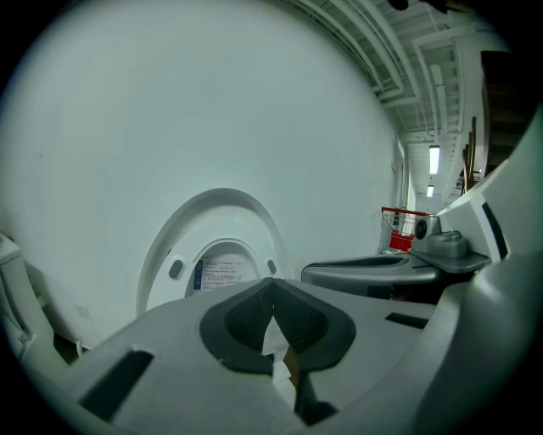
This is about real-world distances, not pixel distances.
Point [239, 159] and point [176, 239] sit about 0.27 meters from each other.
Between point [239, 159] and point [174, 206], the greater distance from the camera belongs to point [239, 159].
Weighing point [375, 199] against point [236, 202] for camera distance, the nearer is point [236, 202].
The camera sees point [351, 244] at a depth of 0.73 meters.
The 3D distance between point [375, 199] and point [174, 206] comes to 1.25 meters.
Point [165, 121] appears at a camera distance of 0.24 meters.
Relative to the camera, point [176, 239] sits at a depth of 0.26 meters.
